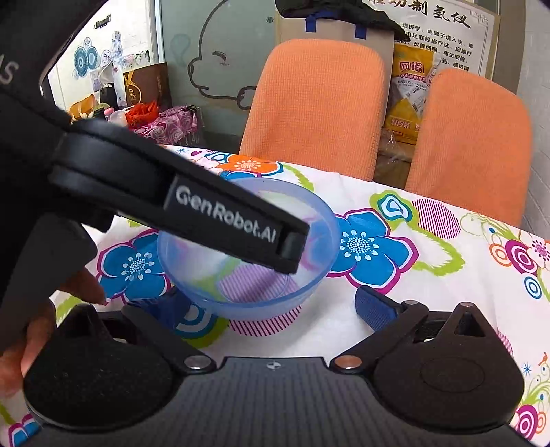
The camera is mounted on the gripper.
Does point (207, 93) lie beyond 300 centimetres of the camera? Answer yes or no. No
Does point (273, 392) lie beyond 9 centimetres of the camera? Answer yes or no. No
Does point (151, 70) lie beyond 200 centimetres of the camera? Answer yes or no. No
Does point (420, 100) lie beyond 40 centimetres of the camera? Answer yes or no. Yes
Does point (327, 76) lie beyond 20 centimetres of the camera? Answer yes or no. Yes
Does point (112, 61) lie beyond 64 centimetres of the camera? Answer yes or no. Yes
